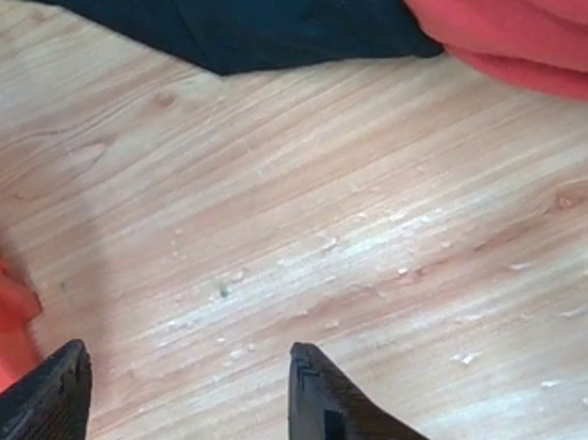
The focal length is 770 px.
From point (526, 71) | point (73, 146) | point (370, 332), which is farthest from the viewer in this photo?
point (73, 146)

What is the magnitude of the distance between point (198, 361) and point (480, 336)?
9.9cm

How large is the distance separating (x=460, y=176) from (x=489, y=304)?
0.048 m

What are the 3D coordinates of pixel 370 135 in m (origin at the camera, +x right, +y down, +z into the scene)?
(0.028, -0.031, 0.294)

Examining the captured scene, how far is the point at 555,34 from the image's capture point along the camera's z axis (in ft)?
0.696

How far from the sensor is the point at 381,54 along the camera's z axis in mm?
283

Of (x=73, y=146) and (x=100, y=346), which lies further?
(x=73, y=146)

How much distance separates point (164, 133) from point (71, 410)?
197mm

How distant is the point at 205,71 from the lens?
1.048ft

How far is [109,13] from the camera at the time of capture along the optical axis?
0.327 m

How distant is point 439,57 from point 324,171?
0.062 m

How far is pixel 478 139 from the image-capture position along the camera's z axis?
28.5 cm

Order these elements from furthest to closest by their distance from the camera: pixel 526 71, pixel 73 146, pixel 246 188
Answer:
1. pixel 73 146
2. pixel 246 188
3. pixel 526 71

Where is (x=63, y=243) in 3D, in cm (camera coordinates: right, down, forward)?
(-9.4, 1.0, 30.4)

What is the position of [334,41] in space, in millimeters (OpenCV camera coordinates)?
(14, -63, 279)

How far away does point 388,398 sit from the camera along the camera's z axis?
0.258 meters

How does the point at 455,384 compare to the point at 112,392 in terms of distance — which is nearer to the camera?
the point at 455,384

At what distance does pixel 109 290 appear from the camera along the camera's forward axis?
293 mm

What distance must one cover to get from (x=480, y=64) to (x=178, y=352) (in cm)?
14.6

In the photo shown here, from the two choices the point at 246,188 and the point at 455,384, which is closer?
the point at 455,384

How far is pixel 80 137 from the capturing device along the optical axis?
1.051ft

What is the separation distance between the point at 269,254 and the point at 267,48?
7.6 cm

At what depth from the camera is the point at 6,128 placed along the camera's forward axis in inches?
13.02
